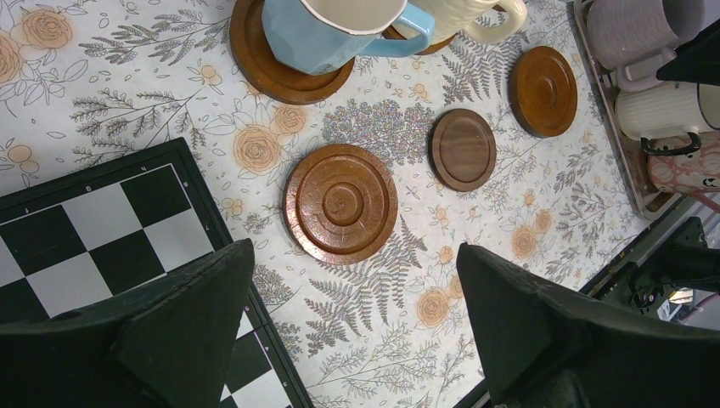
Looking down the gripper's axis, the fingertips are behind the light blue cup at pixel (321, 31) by 14cm.
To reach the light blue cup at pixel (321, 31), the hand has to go left.
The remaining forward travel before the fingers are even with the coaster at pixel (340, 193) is 14cm.
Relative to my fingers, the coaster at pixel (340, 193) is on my left.
